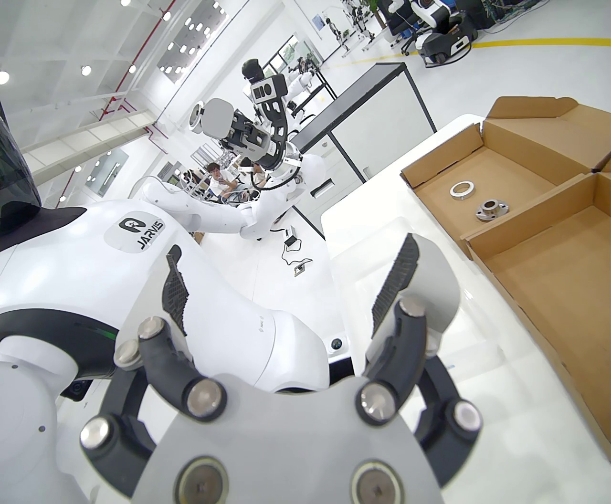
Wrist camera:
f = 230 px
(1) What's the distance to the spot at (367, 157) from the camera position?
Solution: ~1040 mm
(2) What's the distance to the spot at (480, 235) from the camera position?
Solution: ~369 mm
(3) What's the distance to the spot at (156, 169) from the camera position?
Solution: ~5635 mm
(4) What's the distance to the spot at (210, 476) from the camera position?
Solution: ~44 mm
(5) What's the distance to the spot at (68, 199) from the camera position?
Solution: ~5046 mm
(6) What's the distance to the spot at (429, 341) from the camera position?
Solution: ~73 mm
